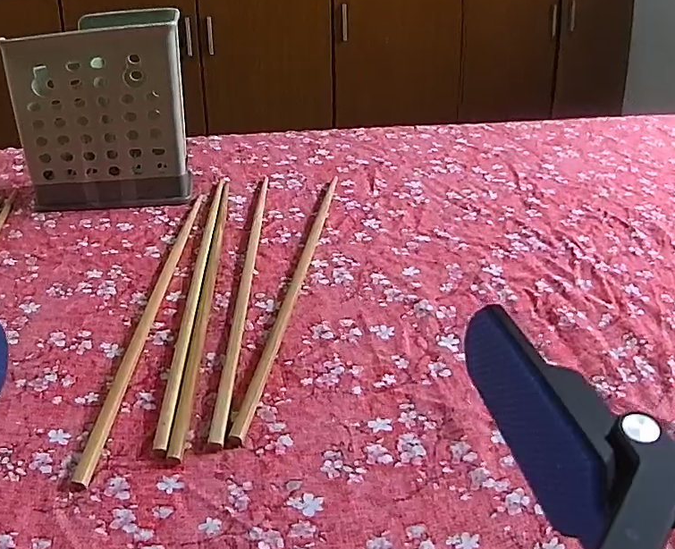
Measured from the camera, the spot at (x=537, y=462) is 8.8 centimeters away.
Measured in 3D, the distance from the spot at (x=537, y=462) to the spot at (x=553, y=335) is 22.3 centimeters.
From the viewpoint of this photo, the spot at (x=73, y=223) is 37.5 centimeters away.
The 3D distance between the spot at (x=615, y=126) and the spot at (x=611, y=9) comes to 138.4 centimeters.
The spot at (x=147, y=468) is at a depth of 21.8 centimeters.
